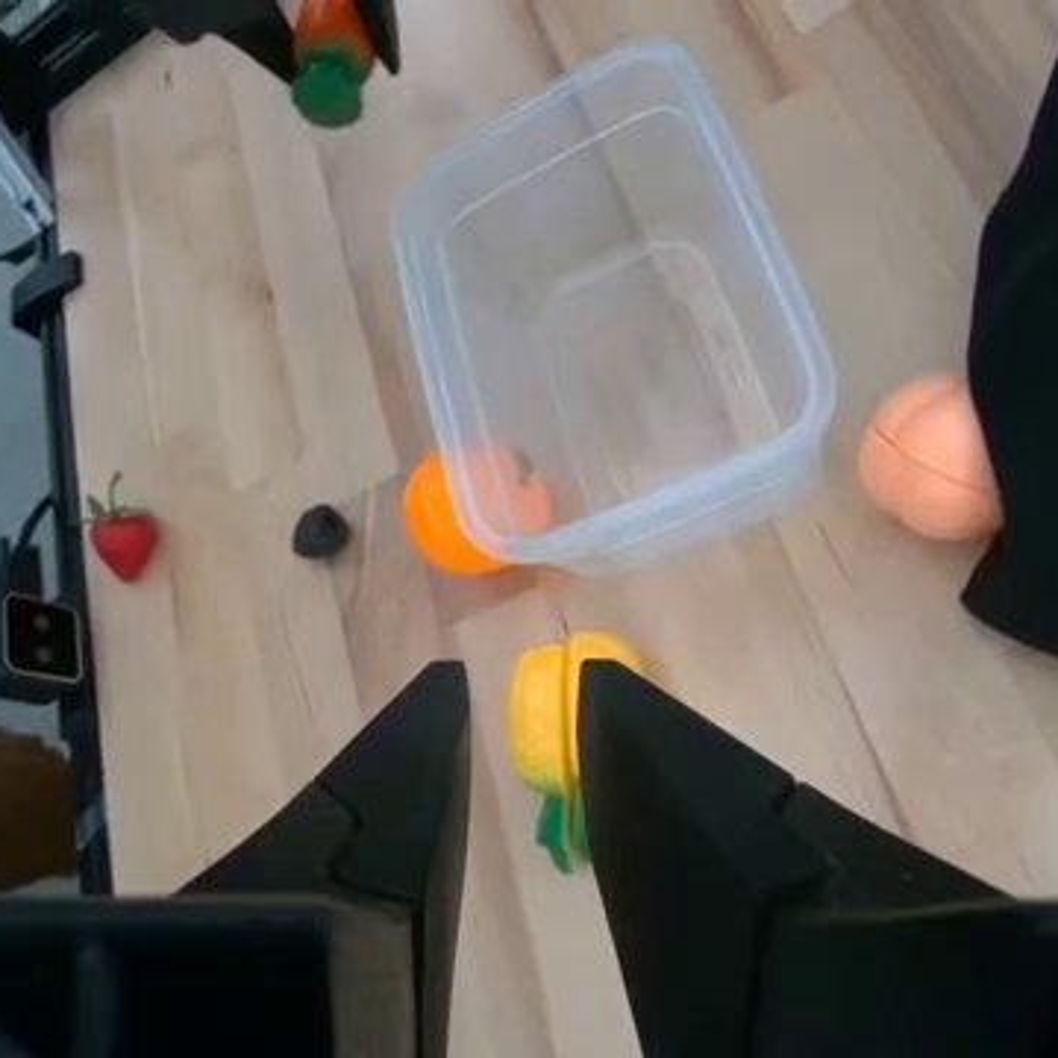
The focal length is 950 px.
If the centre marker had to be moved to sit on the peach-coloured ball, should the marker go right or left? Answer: Right
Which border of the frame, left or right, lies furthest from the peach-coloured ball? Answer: Left
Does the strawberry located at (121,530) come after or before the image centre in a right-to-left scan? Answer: After
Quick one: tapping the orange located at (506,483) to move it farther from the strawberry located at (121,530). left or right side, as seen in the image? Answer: Left
